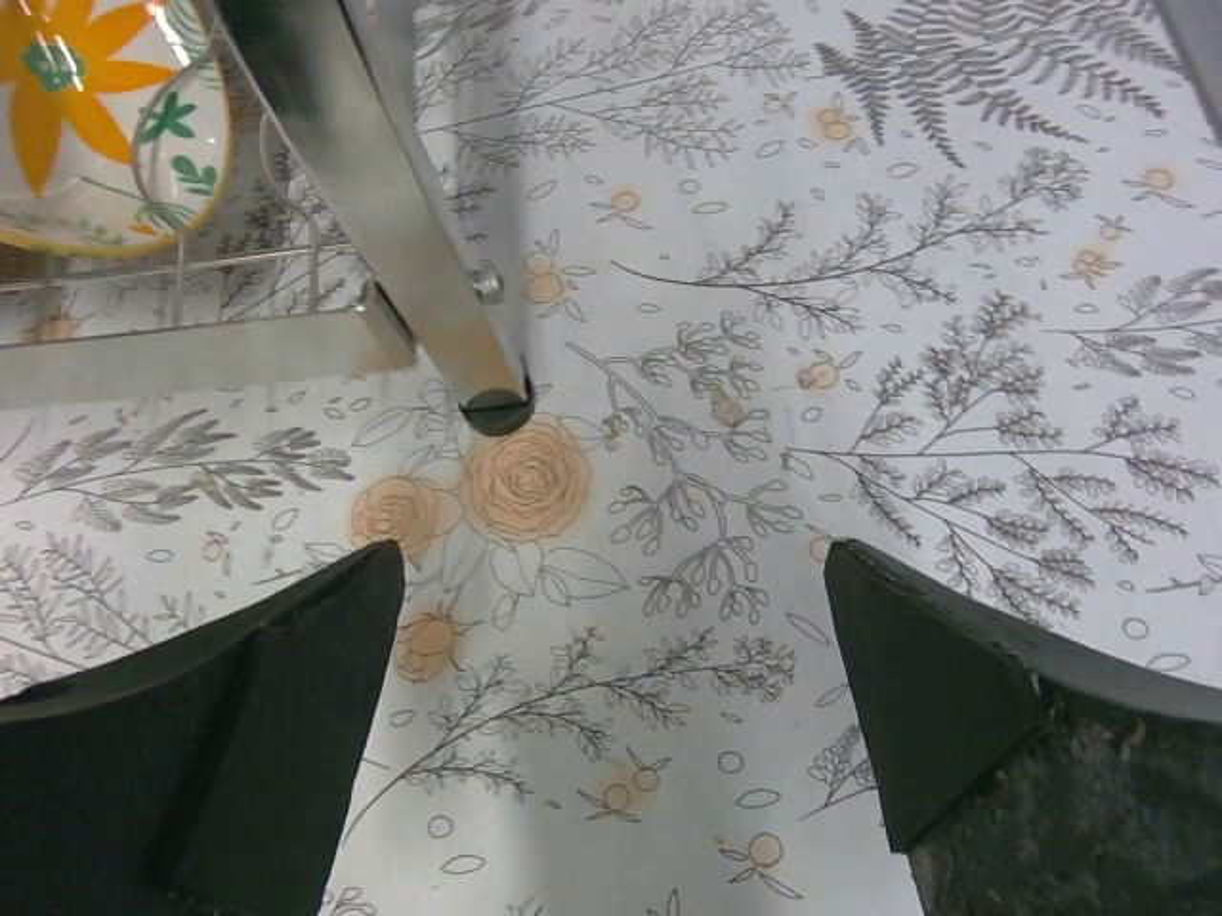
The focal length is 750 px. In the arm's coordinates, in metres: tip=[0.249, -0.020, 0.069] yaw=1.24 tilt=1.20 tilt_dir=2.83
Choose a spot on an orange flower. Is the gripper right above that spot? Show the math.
Orange flower: pixel (105, 115)
Where the gripper would land: (632, 608)
Error right in the image ≈ -0.155 m
Error up in the image ≈ 0.142 m
Image right, in the arm's axes = (cos(yaw), sin(yaw)) = (cos(1.24), sin(1.24)) = (0.325, 0.946)
Image up, in the arm's axes = (-sin(yaw), cos(yaw)) = (-0.946, 0.325)
Move = error right × image right + error up × image up = -0.155 × (0.325, 0.946) + 0.142 × (-0.946, 0.325) = (-0.185, -0.100) m
New position = tip + move = (0.249, -0.020) + (-0.185, -0.100) = (0.064, -0.120) m
Length of the move = √((-0.185)² + (-0.100)²) = 0.210 m
Lined up (within 0.02 m)? 0.210 ≥ 0.02, so no
